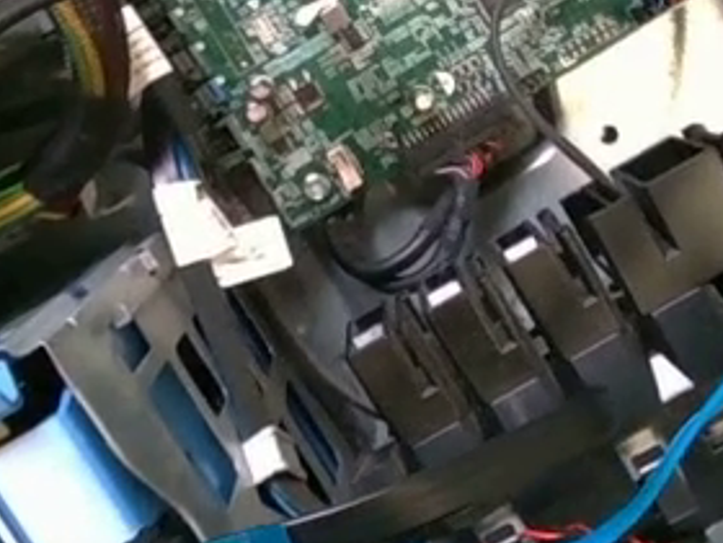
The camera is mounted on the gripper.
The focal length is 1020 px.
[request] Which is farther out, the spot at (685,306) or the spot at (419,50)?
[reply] The spot at (419,50), it's more distant.
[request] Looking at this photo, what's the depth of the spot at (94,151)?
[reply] Depth: 232 mm.
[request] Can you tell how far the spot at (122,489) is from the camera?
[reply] 174 mm or so.
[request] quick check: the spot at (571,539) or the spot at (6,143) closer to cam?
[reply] It looks like the spot at (571,539) is nearer.
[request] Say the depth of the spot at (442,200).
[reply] 293 mm.
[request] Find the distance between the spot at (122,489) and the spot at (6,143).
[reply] Around 160 mm, point to point.
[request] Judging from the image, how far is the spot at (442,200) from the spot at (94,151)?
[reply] Best guess: 105 mm.
